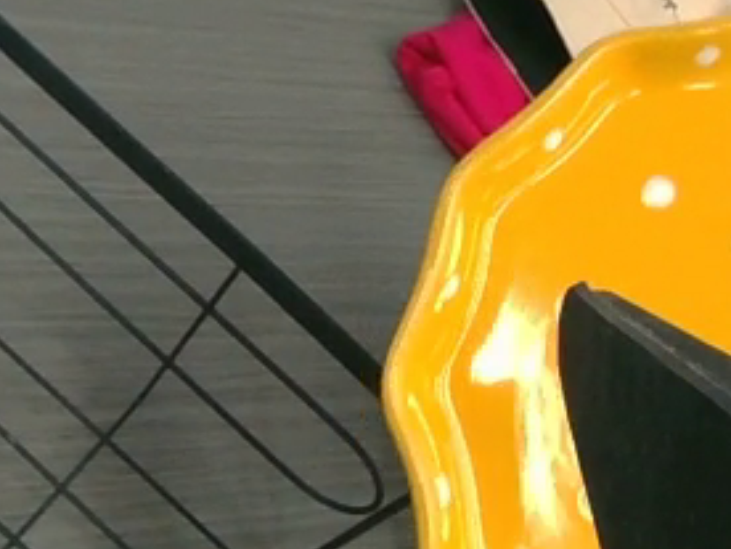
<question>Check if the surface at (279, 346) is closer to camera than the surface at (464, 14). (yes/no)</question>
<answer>yes</answer>
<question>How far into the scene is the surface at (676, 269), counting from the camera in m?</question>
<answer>From the viewpoint of this photo, the surface at (676, 269) is 0.26 meters away.</answer>
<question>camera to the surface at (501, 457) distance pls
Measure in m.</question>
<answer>The surface at (501, 457) is at a depth of 0.25 meters.</answer>
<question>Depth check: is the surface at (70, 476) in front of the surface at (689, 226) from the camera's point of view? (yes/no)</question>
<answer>no</answer>
